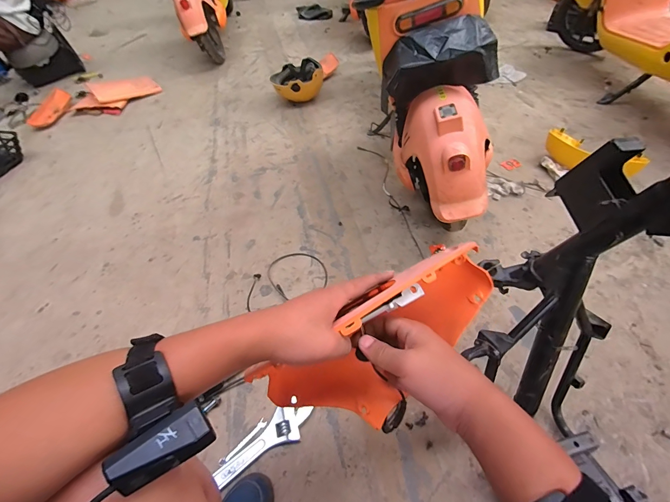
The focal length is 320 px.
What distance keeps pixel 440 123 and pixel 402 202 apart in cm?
42.3

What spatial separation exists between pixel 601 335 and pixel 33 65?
2.731m

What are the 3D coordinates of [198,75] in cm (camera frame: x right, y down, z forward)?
(-82.7, -106.3, 194.5)

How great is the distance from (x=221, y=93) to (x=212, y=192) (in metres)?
0.860

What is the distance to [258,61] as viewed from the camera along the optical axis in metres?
2.026

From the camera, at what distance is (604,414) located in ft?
2.298

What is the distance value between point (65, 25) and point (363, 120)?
1.962m

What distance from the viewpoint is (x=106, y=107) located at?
1643 millimetres

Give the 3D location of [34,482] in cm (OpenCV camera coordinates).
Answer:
(-20.0, 15.4, 21.4)

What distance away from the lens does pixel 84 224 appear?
3.735ft

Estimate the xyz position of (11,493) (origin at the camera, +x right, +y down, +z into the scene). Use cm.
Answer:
(-21.0, 15.7, 20.9)

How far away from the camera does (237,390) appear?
0.752 m

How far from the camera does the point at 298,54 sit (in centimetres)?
209.2

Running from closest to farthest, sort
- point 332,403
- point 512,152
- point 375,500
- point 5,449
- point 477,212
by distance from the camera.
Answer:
point 5,449 → point 332,403 → point 375,500 → point 477,212 → point 512,152

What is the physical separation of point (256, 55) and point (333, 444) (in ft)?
7.446

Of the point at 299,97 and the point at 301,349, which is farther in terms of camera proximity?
the point at 299,97

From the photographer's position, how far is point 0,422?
0.218 meters

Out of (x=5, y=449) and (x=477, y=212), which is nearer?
(x=5, y=449)

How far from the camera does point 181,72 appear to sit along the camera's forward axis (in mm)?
1949

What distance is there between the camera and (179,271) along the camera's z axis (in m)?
0.986

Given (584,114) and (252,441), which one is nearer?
(252,441)

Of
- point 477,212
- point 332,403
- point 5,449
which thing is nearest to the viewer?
point 5,449

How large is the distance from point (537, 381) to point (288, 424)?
1.634ft
